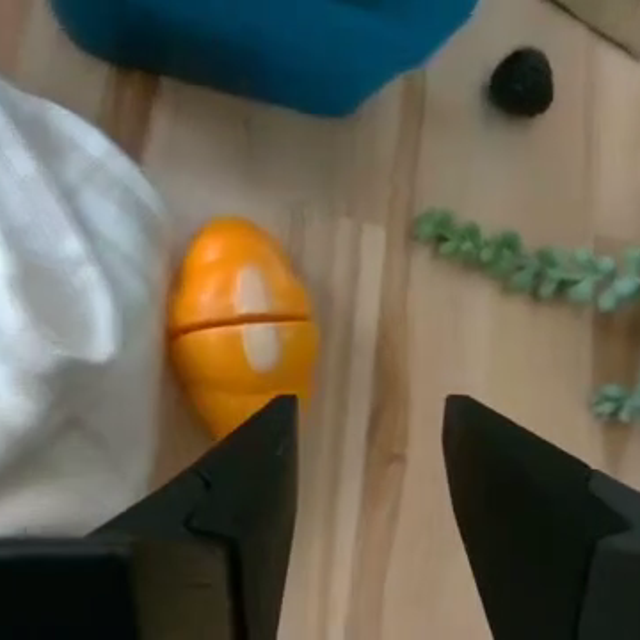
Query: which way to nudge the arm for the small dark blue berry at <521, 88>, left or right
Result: For the small dark blue berry at <521, 88>, it's right.
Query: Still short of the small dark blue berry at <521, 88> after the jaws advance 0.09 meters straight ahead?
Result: Yes.
